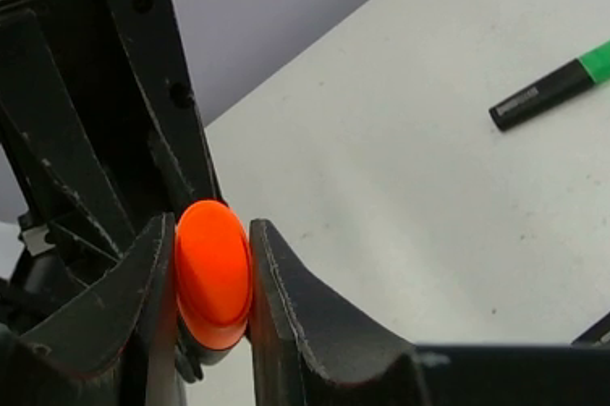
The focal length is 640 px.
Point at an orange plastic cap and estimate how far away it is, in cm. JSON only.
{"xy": [212, 249], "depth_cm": 12.5}
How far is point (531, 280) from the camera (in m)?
0.397
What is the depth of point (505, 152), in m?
0.474
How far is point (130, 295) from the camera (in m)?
0.093
